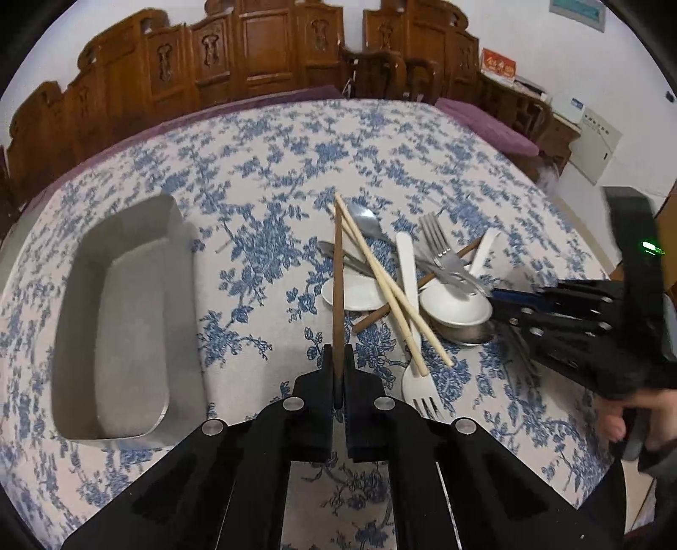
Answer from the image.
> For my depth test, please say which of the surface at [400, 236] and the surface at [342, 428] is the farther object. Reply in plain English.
Of the surface at [400, 236] and the surface at [342, 428], the more remote from the camera is the surface at [400, 236].
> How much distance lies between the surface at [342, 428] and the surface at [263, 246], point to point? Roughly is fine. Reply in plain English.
A straight line from the surface at [342, 428] to the surface at [263, 246] would be 17 cm long.
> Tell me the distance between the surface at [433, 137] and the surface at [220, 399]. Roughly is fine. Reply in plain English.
A string stretched from the surface at [433, 137] to the surface at [220, 399] would measure 50 cm.
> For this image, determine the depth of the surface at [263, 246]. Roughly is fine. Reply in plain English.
In camera coordinates, the surface at [263, 246] has a depth of 23 cm.
